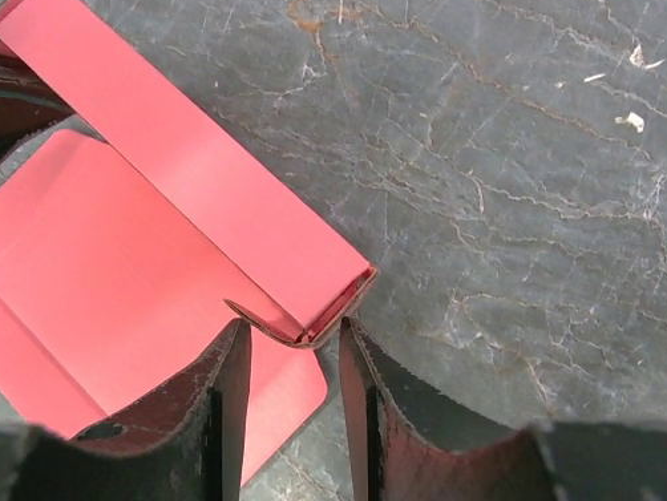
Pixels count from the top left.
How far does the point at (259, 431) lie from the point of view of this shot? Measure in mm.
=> 207 millimeters
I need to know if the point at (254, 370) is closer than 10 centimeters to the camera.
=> no
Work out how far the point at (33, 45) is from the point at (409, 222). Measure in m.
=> 0.141 meters
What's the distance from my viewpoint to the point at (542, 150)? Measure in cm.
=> 20.9 centimeters
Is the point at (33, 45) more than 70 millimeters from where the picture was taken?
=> yes
